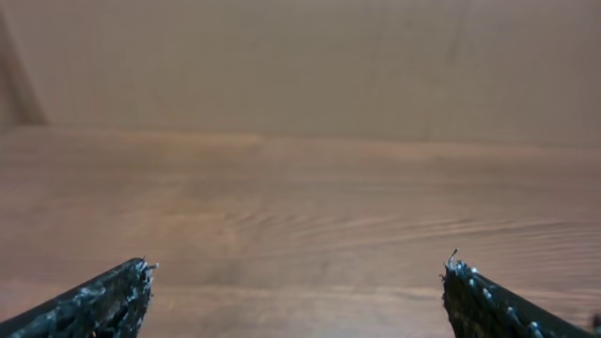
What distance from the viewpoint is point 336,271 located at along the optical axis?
372 mm

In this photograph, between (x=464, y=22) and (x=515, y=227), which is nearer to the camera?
(x=515, y=227)

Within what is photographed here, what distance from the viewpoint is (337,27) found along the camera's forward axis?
0.55m

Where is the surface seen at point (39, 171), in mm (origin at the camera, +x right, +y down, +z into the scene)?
(-438, 3, 505)

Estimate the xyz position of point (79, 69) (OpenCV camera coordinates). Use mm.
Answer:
(-426, -191, 578)

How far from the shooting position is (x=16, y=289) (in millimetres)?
329

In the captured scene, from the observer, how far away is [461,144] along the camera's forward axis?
2.187 ft

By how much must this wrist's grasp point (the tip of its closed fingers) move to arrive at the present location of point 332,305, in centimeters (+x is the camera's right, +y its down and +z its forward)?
(3.5, 11.6, 23.9)

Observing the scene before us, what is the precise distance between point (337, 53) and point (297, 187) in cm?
26.7

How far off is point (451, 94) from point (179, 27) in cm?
54.1

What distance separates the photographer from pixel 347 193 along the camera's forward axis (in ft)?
1.64

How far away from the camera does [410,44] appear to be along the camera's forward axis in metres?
0.57

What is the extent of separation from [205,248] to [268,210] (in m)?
0.11

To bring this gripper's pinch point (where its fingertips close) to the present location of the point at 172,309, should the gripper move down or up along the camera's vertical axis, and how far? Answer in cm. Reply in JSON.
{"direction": "down", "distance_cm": 11.4}

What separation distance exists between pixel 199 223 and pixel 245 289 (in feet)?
0.42

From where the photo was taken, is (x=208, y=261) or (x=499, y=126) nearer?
(x=208, y=261)

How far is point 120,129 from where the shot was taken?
0.64 metres

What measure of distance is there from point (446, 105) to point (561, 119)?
269 mm

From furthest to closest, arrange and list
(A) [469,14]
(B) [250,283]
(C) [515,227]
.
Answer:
(A) [469,14] → (C) [515,227] → (B) [250,283]

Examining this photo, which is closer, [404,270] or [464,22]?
[404,270]

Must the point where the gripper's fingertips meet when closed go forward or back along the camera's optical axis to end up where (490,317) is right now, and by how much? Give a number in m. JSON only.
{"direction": "back", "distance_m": 0.022}

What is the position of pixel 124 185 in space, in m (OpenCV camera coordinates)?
(-0.284, 0.025, 0.486)

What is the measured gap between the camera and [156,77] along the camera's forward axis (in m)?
0.59

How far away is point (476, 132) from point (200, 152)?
0.59 m

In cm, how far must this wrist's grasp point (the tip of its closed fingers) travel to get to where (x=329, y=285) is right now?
28.1

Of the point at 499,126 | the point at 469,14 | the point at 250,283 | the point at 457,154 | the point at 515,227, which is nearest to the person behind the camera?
the point at 250,283

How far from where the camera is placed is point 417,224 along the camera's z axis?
0.45 metres
